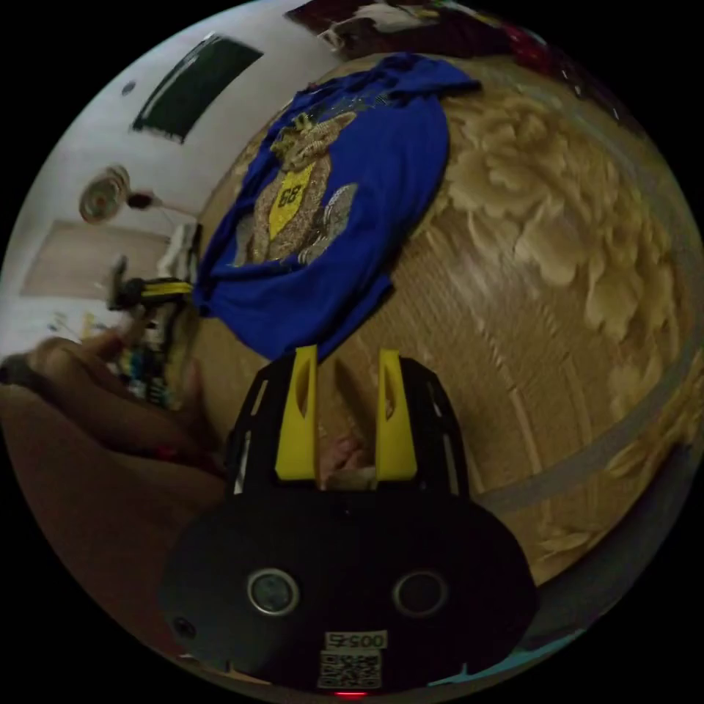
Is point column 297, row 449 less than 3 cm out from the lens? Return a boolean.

False

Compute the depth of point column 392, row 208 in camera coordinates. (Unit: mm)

151 mm

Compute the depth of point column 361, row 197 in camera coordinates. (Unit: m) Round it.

0.17 m

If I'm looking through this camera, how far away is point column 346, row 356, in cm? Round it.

19 cm

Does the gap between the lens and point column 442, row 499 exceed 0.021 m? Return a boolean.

True

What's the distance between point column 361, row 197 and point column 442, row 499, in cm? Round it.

23 cm

